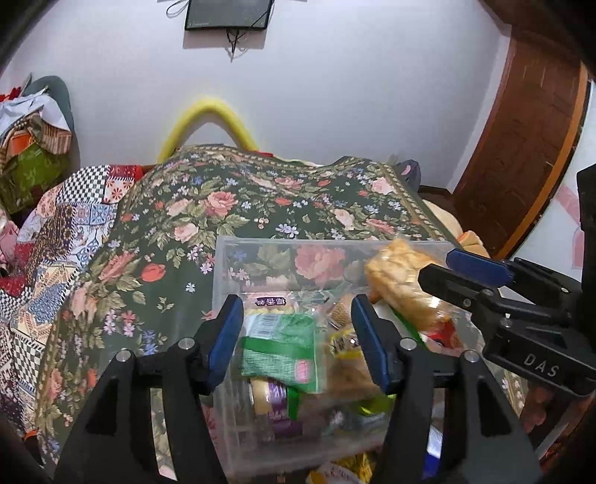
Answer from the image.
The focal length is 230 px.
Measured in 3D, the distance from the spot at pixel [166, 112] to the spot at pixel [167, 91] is 122 millimetres.
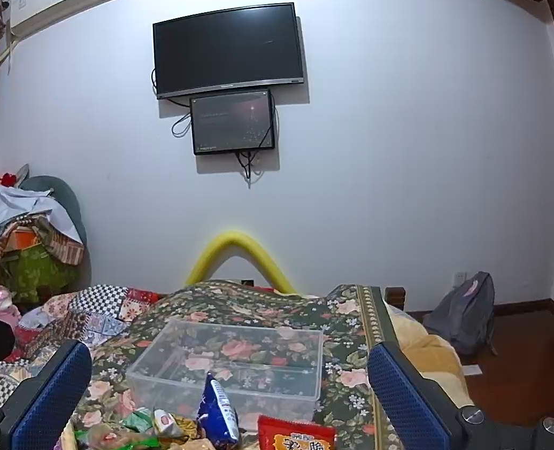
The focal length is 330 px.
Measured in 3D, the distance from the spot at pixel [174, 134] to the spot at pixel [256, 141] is 443 millimetres.
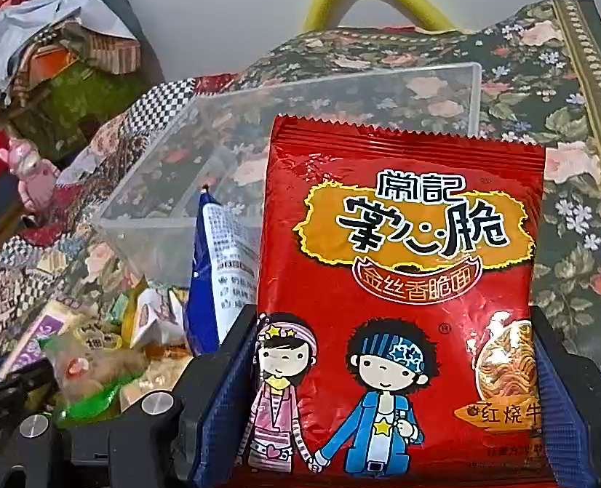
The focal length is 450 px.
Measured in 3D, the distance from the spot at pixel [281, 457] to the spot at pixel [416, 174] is 81 millimetres.
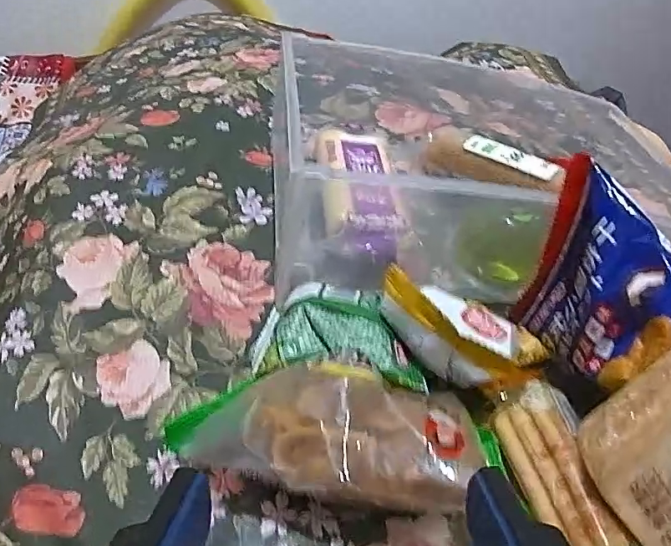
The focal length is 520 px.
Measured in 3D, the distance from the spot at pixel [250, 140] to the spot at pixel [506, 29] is 1452 millimetres.
